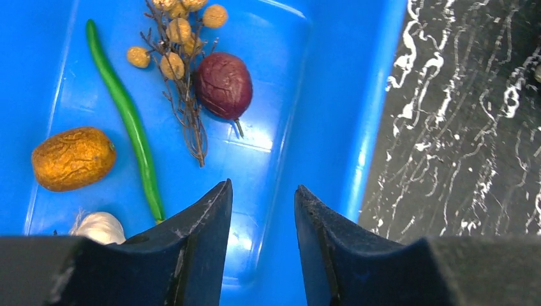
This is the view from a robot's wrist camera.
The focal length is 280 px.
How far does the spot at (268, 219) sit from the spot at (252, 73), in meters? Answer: 0.164
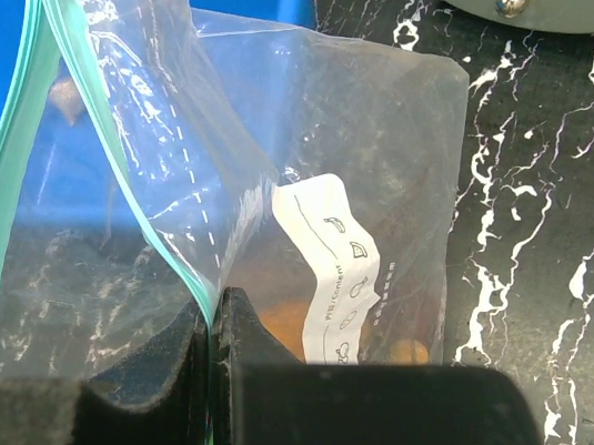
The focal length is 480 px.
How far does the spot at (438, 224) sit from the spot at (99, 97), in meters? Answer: 0.322
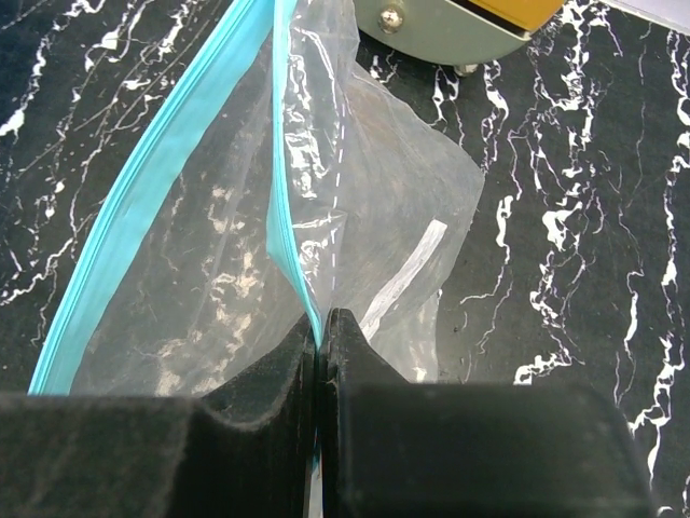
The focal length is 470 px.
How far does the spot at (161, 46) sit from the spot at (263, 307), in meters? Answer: 0.254
